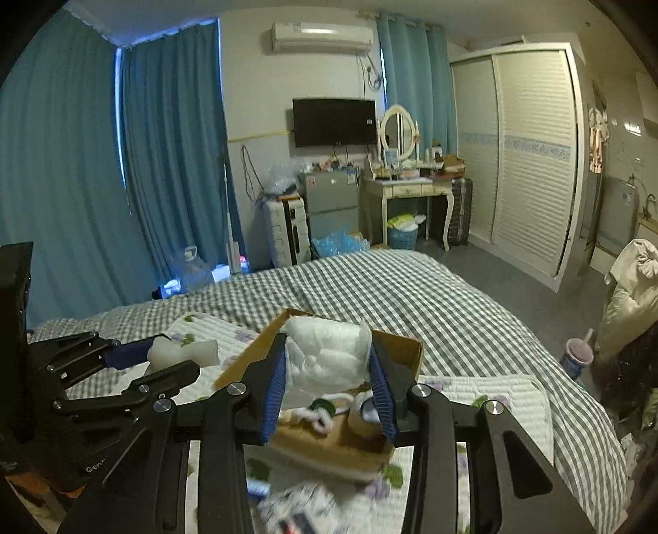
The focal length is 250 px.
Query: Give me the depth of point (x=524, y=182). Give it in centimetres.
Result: 156.6 cm
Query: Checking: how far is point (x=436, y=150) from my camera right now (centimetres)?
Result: 216.0 cm
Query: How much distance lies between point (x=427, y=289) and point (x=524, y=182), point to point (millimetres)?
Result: 1939 mm
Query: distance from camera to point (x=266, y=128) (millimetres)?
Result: 1782 mm
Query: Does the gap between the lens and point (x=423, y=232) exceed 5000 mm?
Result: nope
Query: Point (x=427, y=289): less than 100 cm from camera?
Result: yep
